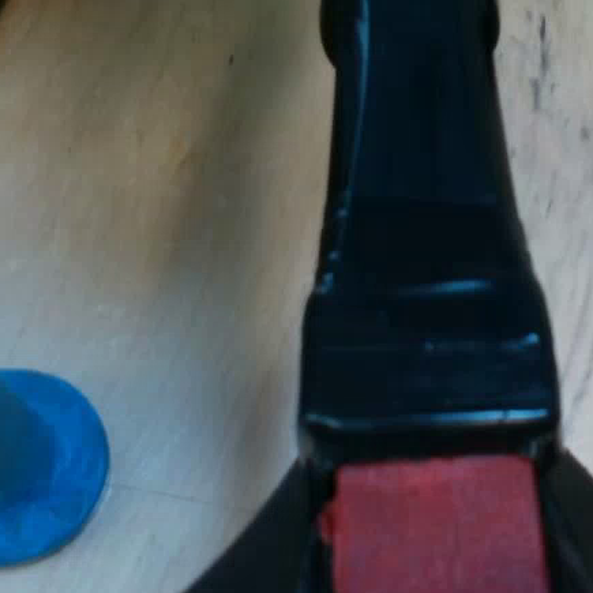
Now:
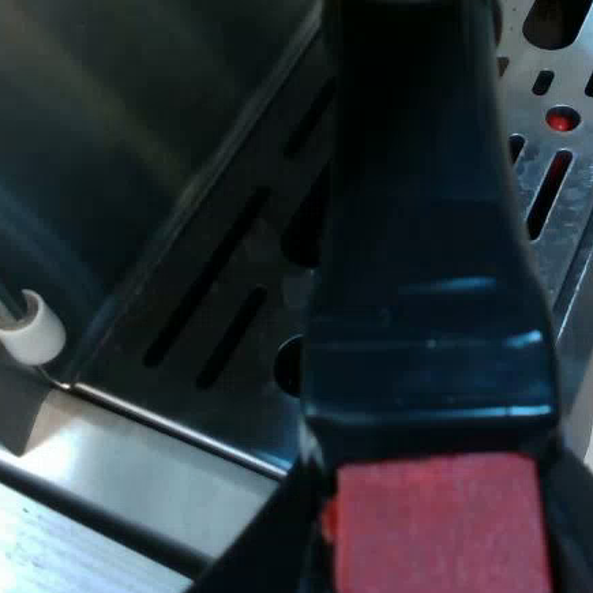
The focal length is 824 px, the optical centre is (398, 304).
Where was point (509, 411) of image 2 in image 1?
moved
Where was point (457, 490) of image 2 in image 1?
moved
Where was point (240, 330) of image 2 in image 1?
out of view
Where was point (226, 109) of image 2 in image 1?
out of view
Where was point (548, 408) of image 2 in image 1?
on the gripper
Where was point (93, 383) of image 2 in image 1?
out of view
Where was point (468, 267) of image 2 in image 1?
moved
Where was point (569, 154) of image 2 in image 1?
out of view
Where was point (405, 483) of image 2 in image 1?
moved
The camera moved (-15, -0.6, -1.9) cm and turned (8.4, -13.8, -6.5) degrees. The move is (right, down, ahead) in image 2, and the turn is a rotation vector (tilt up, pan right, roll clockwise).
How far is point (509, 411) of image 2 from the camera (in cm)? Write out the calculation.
In image 1: it moved, so can't triangulate
Estimated depth ≈ 8.1 cm
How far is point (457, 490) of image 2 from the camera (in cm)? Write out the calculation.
In image 1: it moved, so can't triangulate
Estimated depth ≈ 8.1 cm
